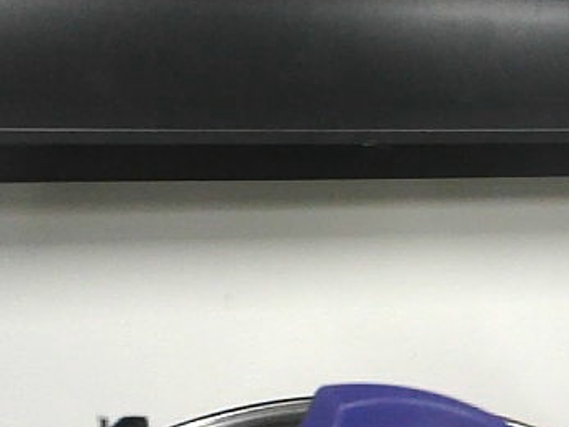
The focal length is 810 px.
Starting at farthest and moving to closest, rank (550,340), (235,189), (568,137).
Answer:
(550,340)
(235,189)
(568,137)

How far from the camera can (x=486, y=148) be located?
35.4cm

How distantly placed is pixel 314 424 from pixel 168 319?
31.1cm

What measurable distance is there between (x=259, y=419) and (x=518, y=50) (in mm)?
259

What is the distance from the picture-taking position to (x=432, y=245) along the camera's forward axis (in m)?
0.431

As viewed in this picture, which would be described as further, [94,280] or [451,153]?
[94,280]

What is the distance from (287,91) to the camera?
14.17 inches

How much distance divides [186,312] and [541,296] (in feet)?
0.645

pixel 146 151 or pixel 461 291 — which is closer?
pixel 146 151

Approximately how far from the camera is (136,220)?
1.355 ft

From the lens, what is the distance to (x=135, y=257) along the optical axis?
0.416 m

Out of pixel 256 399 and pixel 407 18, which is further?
pixel 256 399

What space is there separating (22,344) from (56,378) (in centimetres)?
2.4

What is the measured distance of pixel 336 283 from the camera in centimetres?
43.0

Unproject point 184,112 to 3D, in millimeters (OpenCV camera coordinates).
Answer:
(-42, -43, 355)

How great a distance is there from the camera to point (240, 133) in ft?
1.129

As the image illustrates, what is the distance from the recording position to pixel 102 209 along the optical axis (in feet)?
1.347

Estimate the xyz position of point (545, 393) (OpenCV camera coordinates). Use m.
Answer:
(0.151, 0.105, 0.455)

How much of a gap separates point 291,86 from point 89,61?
85 mm

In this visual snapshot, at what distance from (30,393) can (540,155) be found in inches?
10.96

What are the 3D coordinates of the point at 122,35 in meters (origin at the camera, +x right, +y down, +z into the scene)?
(-0.068, -0.075, 0.356)

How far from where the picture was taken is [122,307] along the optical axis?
0.420m

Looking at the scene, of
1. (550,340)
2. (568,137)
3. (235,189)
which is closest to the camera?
(568,137)
